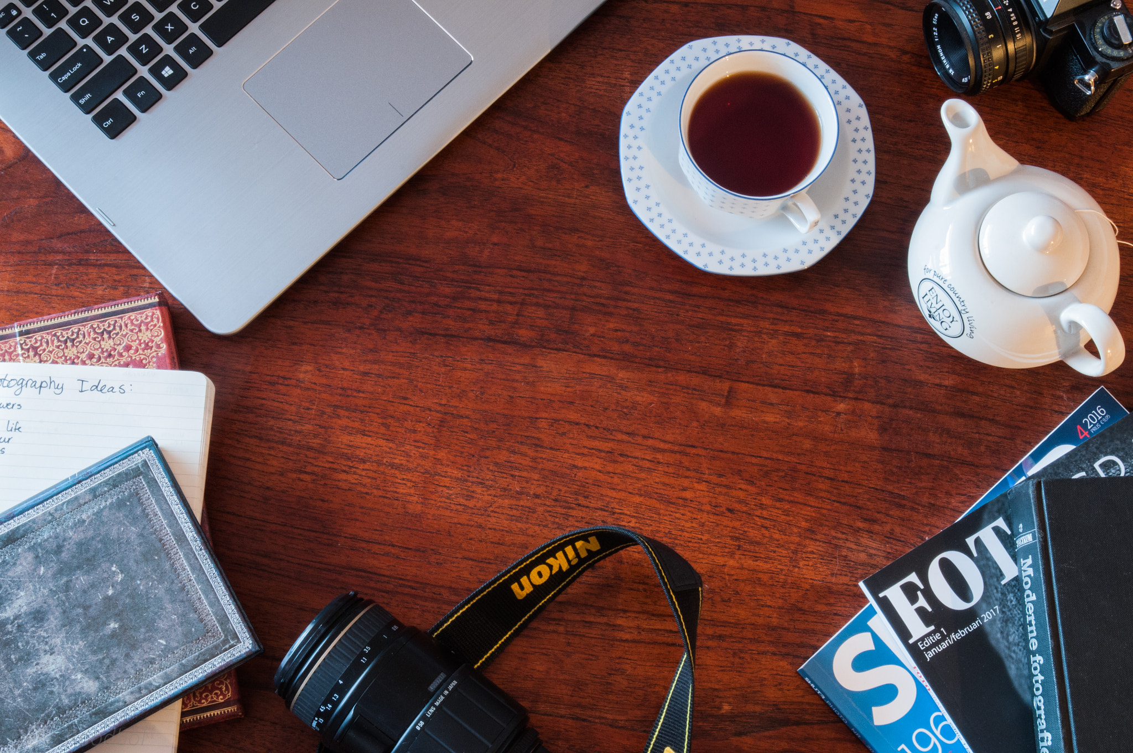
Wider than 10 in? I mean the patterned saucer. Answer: No
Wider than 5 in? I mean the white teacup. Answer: No
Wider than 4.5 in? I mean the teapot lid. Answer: No
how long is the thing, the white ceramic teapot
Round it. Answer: Roughly 6 in.
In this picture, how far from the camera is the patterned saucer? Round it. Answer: Roughly 22 in from the viewpoint.
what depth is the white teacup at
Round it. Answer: That's 20 in.
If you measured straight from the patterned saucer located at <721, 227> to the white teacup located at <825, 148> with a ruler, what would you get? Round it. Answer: I'd say 3 in.
